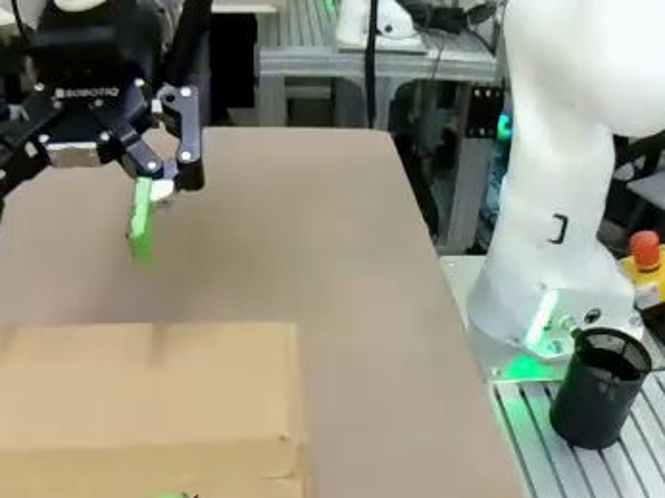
Which would the camera see as farther away: the red stop button seen at <648, 249> or the black cup seen at <604, 385>?
(A) the red stop button
(B) the black cup
-> A
The black cup seen at <604, 385> and the red stop button seen at <648, 249>: distance?
(A) 0.153 m
(B) 0.255 m
-> B
How much length does the black cup seen at <604, 385> have?
(A) 0.031 m
(B) 0.253 m
(C) 0.062 m
(D) 0.125 m
-> D
